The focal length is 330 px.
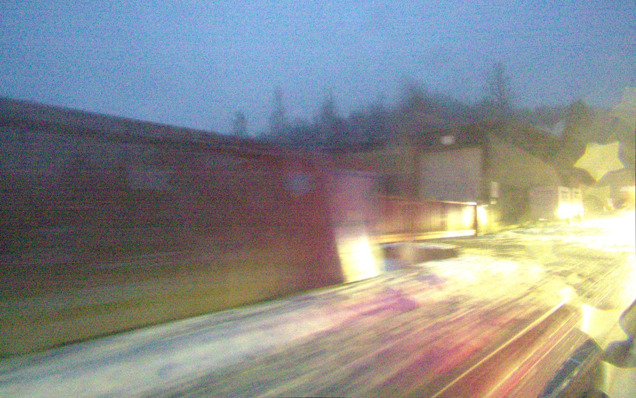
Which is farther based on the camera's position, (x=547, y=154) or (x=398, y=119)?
(x=547, y=154)

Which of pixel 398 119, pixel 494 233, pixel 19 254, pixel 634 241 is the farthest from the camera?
pixel 494 233

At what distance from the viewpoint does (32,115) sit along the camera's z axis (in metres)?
2.78

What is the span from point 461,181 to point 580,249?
8.91 metres

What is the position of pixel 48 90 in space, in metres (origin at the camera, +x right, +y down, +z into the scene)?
(-2.28, -0.86, 2.83)

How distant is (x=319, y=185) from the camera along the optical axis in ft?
15.8

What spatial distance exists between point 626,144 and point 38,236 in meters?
75.0

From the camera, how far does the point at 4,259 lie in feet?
8.54

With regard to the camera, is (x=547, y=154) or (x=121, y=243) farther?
(x=547, y=154)

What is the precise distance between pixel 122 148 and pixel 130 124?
9.7 inches

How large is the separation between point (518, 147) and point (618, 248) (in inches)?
463

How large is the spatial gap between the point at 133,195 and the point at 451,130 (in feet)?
60.4

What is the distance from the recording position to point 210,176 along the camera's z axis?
12.4 feet

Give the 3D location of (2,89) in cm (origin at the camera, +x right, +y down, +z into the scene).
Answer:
(-248, -81, 262)

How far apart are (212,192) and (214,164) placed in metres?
0.31

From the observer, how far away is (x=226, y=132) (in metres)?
3.86

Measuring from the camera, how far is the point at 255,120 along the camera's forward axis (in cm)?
406

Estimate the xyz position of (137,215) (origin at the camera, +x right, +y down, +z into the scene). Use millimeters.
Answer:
(-1746, 192, 3266)

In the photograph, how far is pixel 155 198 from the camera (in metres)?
3.36

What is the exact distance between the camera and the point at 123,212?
317 cm

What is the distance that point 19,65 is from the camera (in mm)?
2682

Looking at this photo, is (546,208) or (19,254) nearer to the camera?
(19,254)

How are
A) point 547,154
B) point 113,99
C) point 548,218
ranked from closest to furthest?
point 113,99, point 548,218, point 547,154
